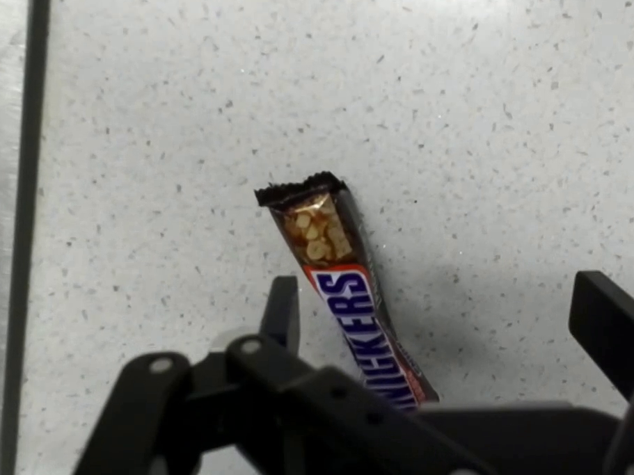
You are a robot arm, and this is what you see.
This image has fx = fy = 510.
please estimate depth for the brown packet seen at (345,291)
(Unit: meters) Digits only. 0.201
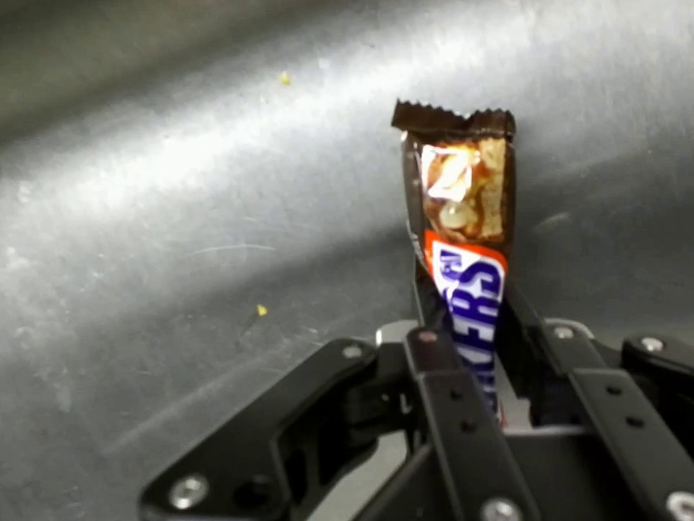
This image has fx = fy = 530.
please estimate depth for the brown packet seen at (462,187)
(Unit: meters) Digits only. 0.140
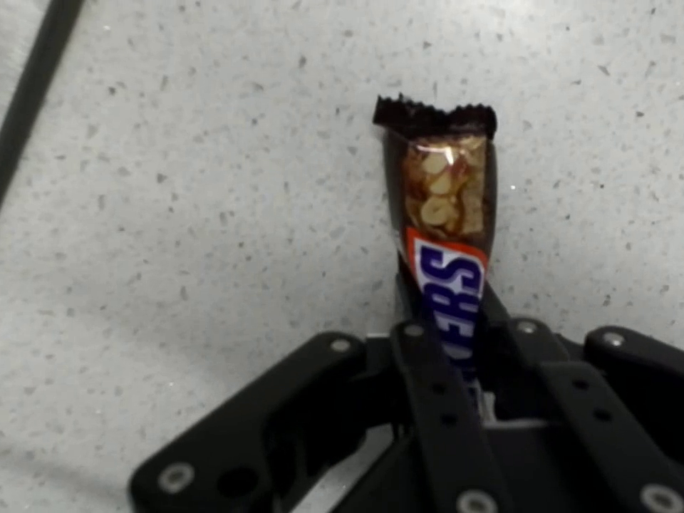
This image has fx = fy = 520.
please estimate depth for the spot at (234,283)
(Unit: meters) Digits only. 0.167
